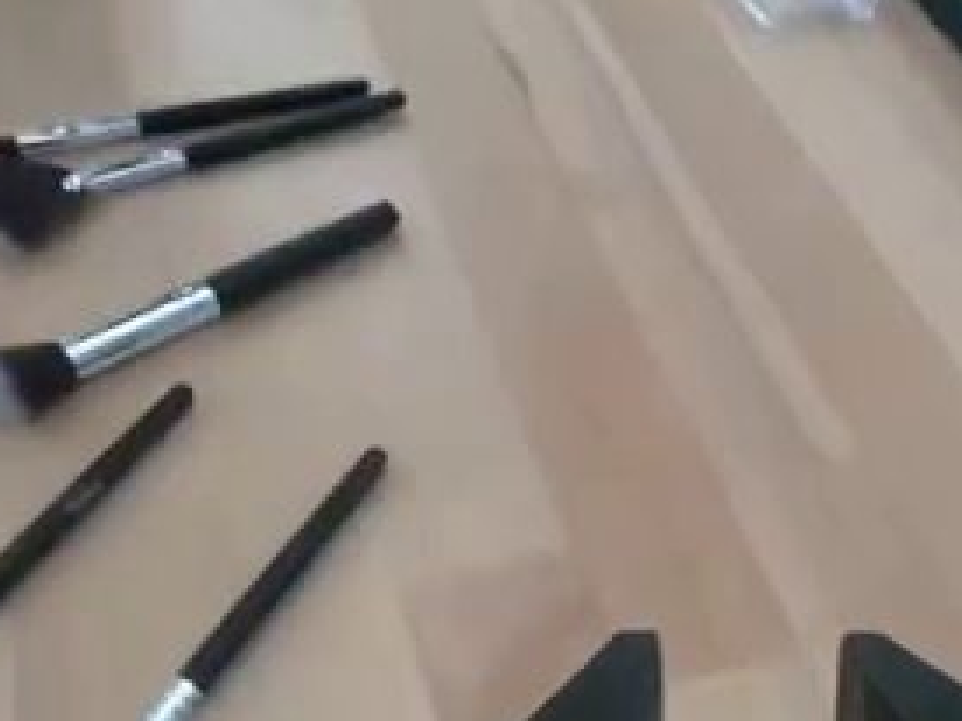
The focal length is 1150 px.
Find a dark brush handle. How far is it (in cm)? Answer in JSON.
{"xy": [285, 568], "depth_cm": 29.2}
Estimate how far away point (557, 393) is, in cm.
34.3
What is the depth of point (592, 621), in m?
0.296
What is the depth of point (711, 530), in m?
0.317
